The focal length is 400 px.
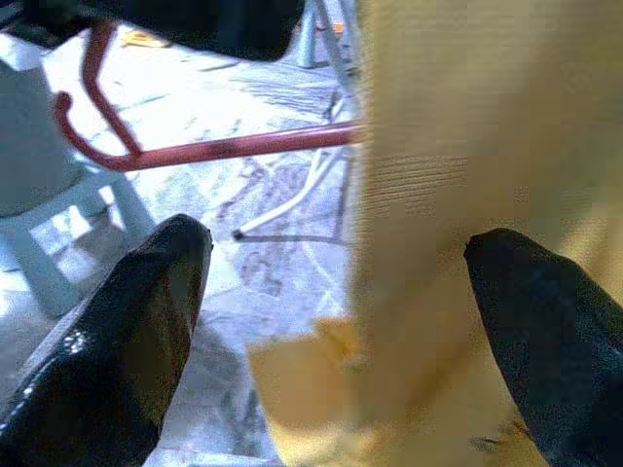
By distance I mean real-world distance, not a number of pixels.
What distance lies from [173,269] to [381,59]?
54 millimetres

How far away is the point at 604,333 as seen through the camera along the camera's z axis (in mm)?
59

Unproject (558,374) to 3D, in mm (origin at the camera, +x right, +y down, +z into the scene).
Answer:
(41, 24, 65)

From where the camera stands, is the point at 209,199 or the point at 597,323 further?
the point at 209,199

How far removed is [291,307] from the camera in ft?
3.008

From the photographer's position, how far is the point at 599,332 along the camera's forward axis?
0.059m

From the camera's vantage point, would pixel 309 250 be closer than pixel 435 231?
No

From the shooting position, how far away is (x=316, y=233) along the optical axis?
1.074 metres

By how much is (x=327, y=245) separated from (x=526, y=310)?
0.968 m

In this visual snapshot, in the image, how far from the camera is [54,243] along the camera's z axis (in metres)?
1.037

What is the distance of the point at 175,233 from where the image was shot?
8.5 centimetres

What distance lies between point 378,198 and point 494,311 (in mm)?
36

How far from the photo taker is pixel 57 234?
41.68 inches

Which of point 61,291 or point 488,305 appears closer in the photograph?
point 488,305

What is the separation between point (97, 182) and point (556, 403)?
97.5cm

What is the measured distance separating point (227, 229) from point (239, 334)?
0.314 m

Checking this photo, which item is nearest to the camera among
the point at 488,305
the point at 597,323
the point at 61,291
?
the point at 597,323

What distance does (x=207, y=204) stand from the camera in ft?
3.747

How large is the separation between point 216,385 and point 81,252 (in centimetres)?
52.0

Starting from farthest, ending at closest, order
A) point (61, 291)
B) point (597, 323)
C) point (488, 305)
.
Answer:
point (61, 291) → point (488, 305) → point (597, 323)

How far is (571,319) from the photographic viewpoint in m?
0.063

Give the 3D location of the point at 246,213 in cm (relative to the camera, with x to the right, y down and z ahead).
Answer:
(-18.1, -4.0, 111.8)

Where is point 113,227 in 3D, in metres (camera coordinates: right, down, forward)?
(-0.542, -0.001, 1.082)
